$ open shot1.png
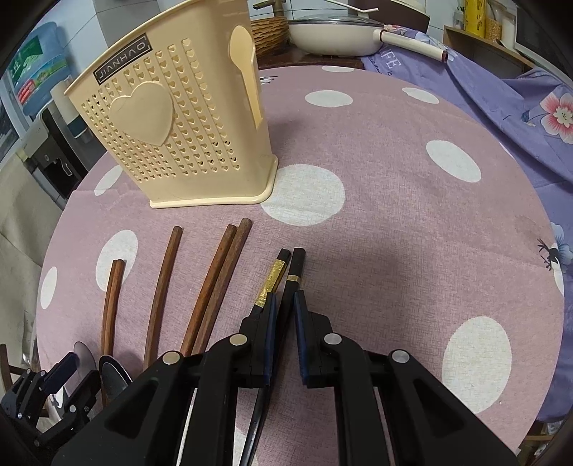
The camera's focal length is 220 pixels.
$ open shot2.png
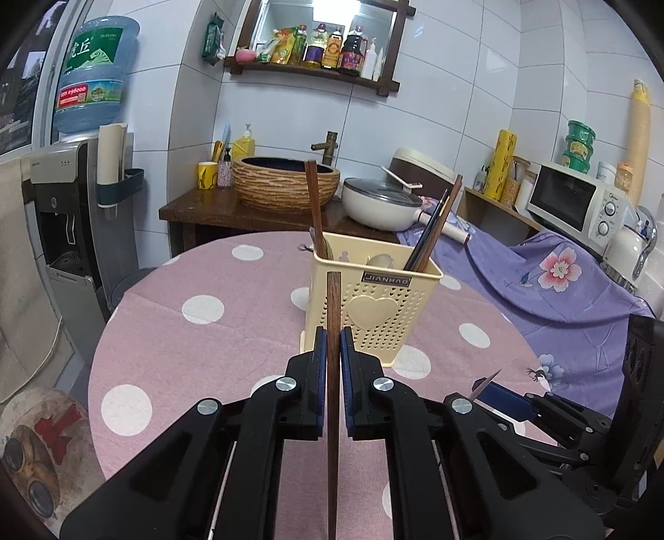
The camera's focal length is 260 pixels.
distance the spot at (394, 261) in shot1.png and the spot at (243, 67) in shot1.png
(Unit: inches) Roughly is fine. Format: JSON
{"result_in": 6}
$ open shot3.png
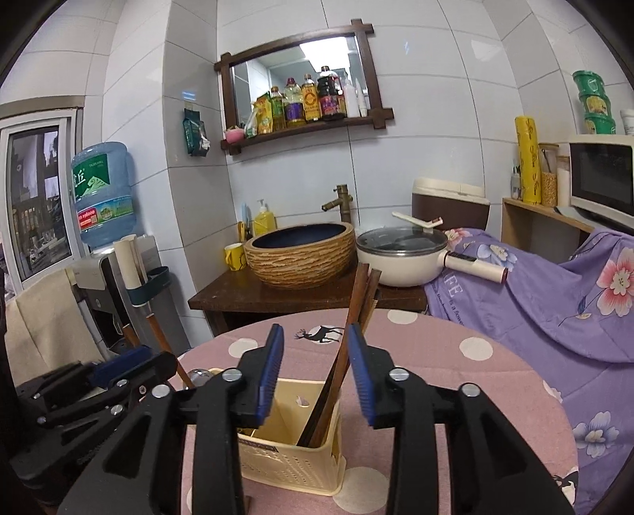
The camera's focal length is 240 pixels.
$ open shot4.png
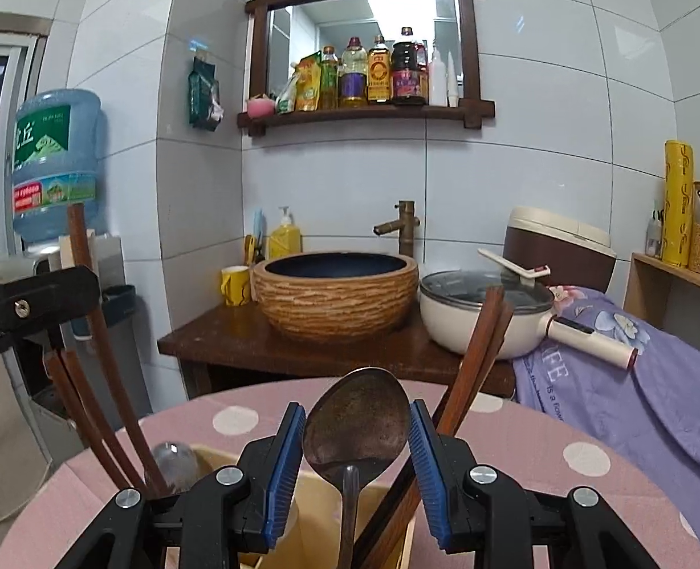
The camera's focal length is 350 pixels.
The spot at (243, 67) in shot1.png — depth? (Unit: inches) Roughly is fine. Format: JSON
{"result_in": 4}
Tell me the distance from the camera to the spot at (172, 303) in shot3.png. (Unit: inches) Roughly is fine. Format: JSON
{"result_in": 36}
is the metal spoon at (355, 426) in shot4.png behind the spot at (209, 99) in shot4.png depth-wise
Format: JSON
{"result": false}
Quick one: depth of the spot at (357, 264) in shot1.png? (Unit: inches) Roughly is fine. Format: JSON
{"result_in": 5}
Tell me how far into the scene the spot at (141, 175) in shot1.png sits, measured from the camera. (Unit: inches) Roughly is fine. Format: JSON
{"result_in": 6}
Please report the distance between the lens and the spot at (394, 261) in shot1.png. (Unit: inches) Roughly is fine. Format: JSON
{"result_in": 5}
